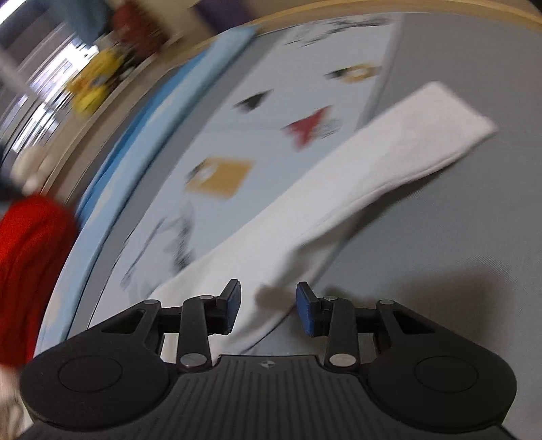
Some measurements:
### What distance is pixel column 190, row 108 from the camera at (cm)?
around 58.2 cm

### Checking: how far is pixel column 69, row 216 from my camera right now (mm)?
around 566 mm

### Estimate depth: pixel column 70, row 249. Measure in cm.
around 55.3 cm

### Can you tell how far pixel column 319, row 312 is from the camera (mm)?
around 97 mm

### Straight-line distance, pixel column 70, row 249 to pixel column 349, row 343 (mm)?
around 761 mm

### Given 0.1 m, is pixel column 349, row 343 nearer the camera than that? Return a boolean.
true

